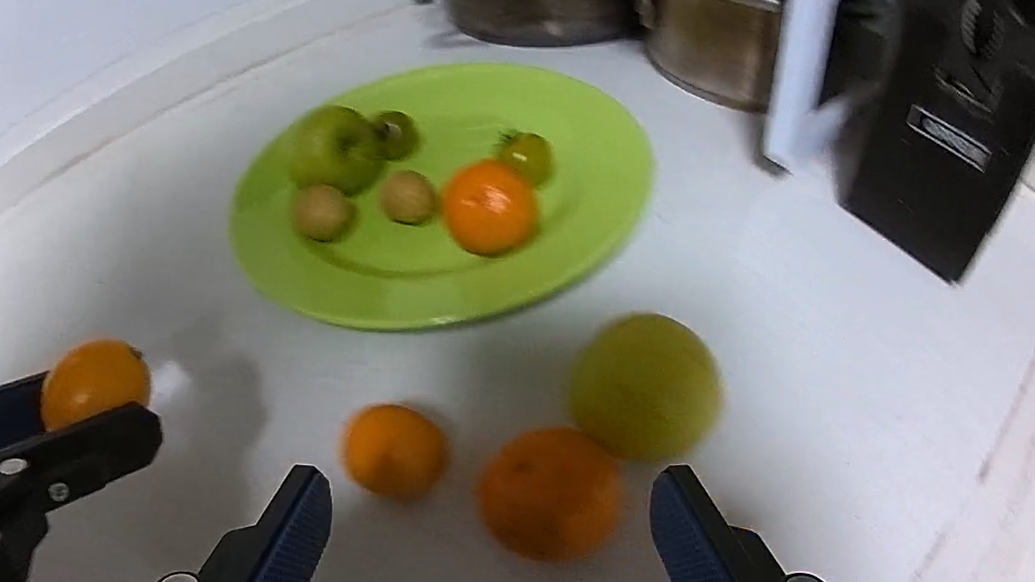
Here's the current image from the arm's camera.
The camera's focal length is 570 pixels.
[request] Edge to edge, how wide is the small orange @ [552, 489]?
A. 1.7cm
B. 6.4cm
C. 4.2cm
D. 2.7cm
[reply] C.
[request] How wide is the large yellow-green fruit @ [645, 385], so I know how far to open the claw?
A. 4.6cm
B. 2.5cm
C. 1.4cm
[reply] A.
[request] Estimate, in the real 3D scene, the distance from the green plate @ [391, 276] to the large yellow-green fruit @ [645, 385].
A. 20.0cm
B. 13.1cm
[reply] B.
